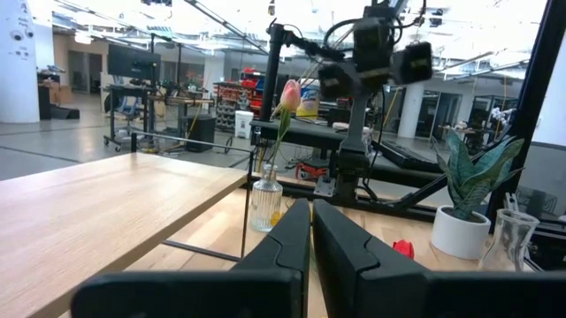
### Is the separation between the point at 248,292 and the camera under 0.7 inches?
no

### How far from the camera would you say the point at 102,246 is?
7.8 inches

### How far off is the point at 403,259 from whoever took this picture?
2.5 inches

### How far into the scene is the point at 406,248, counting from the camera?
21.3 inches

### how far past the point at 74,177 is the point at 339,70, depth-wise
7.6 inches

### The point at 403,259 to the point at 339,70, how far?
19.2 inches

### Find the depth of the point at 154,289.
1.4 inches

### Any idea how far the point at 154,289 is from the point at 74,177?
14.0 inches

